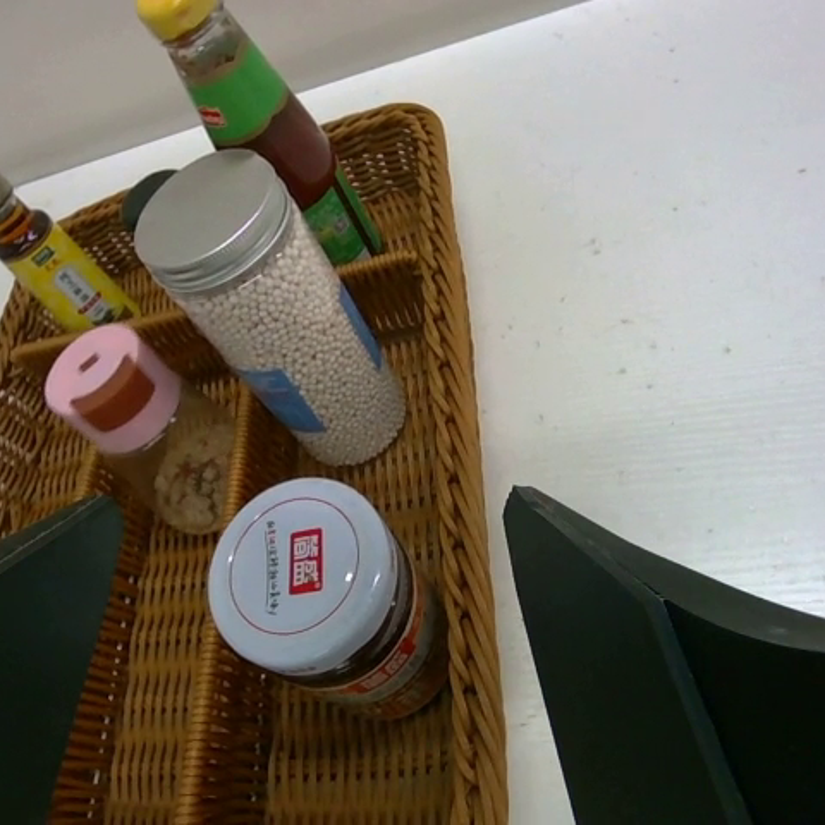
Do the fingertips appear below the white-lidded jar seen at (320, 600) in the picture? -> no
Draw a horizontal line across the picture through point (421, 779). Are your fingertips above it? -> yes
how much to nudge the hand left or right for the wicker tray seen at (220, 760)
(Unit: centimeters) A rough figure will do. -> 4 left
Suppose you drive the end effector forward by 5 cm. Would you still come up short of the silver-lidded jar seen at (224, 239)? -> yes
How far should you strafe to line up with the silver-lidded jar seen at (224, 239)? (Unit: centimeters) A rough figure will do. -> 3 left
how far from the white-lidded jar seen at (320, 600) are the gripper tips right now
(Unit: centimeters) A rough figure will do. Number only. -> 6
